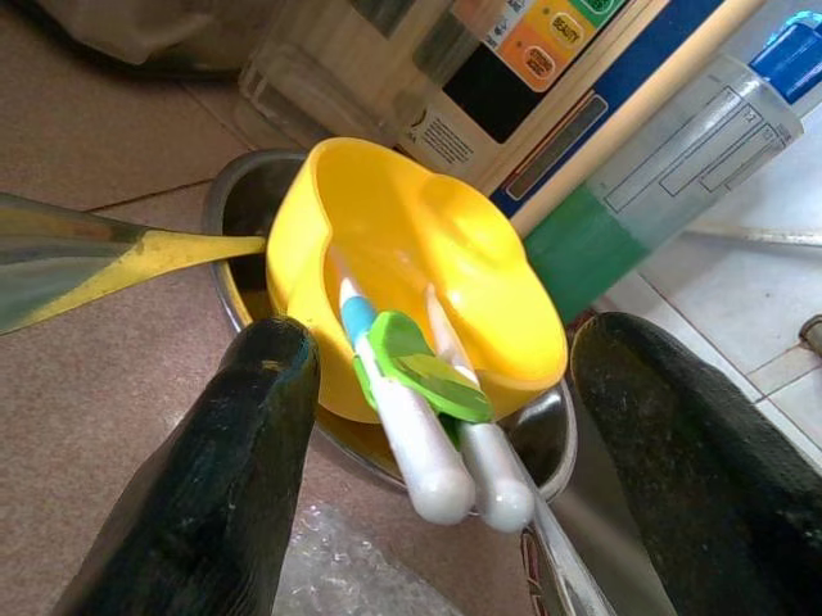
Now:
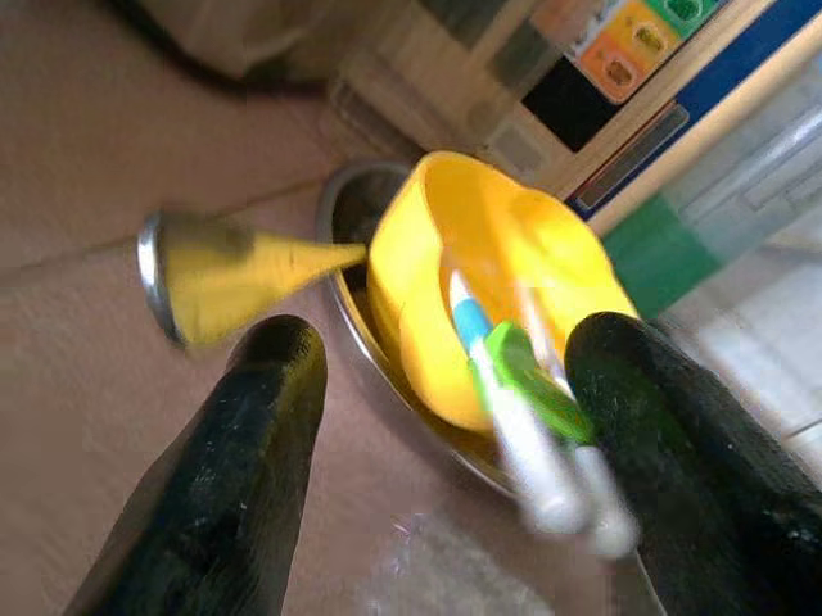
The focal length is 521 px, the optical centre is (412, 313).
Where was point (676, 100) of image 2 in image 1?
[594, 90]
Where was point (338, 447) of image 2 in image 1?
hidden
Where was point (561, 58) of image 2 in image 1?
[481, 46]
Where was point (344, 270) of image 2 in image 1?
[232, 263]
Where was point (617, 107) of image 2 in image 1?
[539, 96]
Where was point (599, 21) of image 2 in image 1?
[517, 9]
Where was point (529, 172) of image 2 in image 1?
[458, 164]
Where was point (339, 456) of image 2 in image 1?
hidden
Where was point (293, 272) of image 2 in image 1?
[163, 263]
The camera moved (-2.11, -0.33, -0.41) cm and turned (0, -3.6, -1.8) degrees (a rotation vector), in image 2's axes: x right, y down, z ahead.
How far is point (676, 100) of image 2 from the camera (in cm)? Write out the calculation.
In image 1: (594, 90)
Lens distortion: small
Corrected for the turn = (594, 90) rotated by (0, 3.6, 1.8) degrees = (639, 91)
Parallax in x = 639 - 676 = -37 px
Pixels from centre = 639 - 412 = 227 px
Depth = (focal length * move right - pixels from centre * move ahead) / parallax = (521 * (-2.11) - 227 * (-0.41)) / (-37) = (-1099.31 - (-93.07)) / (-37) = -1006.24 / (-37) = 27.2 cm
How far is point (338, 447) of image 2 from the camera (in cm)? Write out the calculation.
In image 1: hidden, so can't triangulate
Depth ~ 14.7 cm
